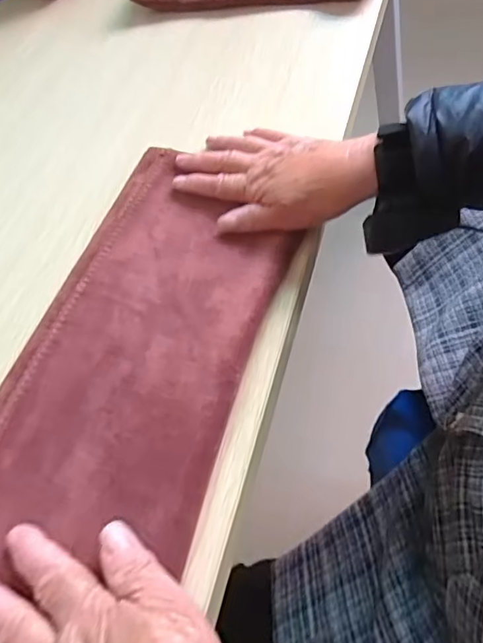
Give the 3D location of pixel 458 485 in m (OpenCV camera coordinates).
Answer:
(0.155, 0.107, 0.376)

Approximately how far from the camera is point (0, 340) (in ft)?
1.52

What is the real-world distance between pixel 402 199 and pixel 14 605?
0.31m

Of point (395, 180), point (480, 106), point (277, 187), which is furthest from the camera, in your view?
point (277, 187)

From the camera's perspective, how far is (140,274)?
412 mm

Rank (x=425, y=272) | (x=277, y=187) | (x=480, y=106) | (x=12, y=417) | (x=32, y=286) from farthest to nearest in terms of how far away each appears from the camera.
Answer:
(x=425, y=272) > (x=32, y=286) > (x=12, y=417) > (x=277, y=187) > (x=480, y=106)

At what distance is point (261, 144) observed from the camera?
40.6cm

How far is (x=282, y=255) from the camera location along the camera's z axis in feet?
1.23

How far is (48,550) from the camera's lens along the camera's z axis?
14.21 inches

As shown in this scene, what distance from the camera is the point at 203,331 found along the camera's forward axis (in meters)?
0.38

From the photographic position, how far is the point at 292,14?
1.602 ft

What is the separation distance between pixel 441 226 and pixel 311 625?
1.036ft

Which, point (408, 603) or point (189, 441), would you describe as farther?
point (408, 603)

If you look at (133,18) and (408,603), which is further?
(133,18)

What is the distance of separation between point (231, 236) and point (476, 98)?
0.21m

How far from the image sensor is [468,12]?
1479mm

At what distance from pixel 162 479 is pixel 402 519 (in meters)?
0.20

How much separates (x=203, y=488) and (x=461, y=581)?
177mm

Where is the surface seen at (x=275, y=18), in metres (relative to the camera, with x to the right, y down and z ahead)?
(0.030, -0.339, 0.497)

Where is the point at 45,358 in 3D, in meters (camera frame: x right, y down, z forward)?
(-0.124, 0.011, 0.408)

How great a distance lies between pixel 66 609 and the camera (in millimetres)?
336

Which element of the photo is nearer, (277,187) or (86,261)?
(277,187)

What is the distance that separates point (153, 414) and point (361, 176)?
7.93 inches
